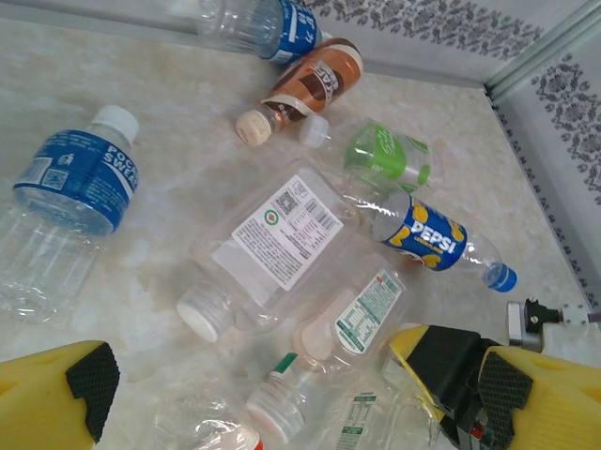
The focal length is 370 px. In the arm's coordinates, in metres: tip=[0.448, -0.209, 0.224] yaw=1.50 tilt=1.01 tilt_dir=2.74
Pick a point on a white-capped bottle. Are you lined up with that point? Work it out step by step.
White-capped bottle: pixel (259, 255)
Where the gripper would land if it went straight down: (158, 394)
Offset right in the picture ≈ 0.047 m
Offset up in the picture ≈ 0.095 m
Picture right, in the arm's axes = (cos(yaw), sin(yaw)) = (cos(1.50), sin(1.50)) = (0.071, 0.997)
Picture up, in the arm's axes = (-sin(yaw), cos(yaw)) = (-0.997, 0.071)
Move = offset right × picture right + offset up × picture up = 0.047 × (0.071, 0.997) + 0.095 × (-0.997, 0.071) = (-0.091, 0.054) m
Goal = tip + move = (0.448, -0.209) + (-0.091, 0.054) = (0.357, -0.155) m
Length of the move = √((-0.091)² + 0.054²) = 0.106 m
Lined up (within 0.02 m)? 0.106 ≥ 0.02, so no
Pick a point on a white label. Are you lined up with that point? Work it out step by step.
White label: pixel (286, 233)
Where the gripper would land if it went straight down: (158, 394)
Offset right in the picture ≈ 0.069 m
Offset up in the picture ≈ 0.117 m
Picture right, in the arm's axes = (cos(yaw), sin(yaw)) = (cos(1.50), sin(1.50)) = (0.071, 0.997)
Picture up, in the arm's axes = (-sin(yaw), cos(yaw)) = (-0.997, 0.071)
Move = offset right × picture right + offset up × picture up = 0.069 × (0.071, 0.997) + 0.117 × (-0.997, 0.071) = (-0.112, 0.077) m
Goal = tip + move = (0.448, -0.209) + (-0.112, 0.077) = (0.336, -0.132) m
Length of the move = √((-0.112)² + 0.077²) = 0.136 m
Lined up (within 0.02 m)? 0.136 ≥ 0.02, so no
